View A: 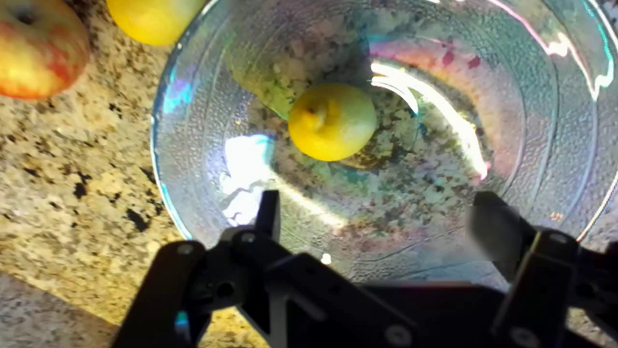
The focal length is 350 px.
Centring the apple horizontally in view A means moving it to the right.
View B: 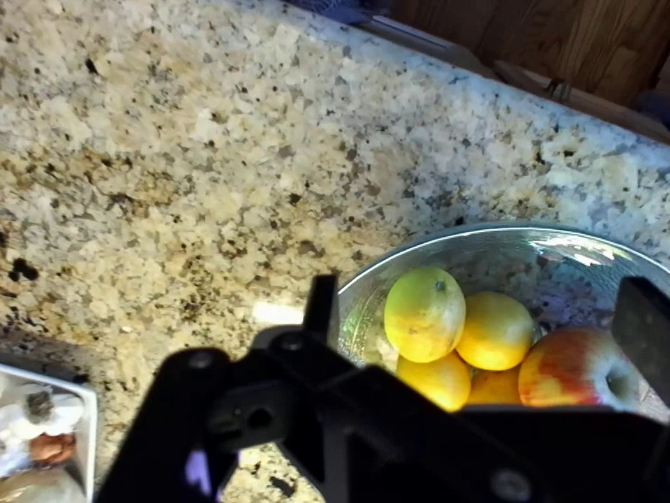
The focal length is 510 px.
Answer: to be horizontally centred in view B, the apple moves left.
